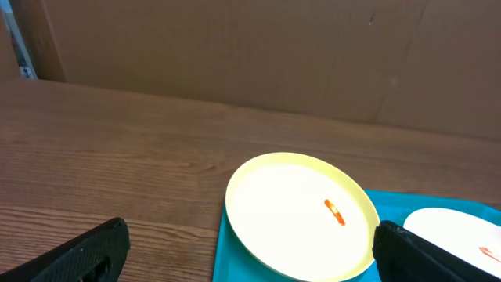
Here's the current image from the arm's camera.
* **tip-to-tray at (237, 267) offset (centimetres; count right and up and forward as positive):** [-1.4, -15.7, +10.5]
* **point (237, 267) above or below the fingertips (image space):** below
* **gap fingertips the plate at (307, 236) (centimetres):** 22.3
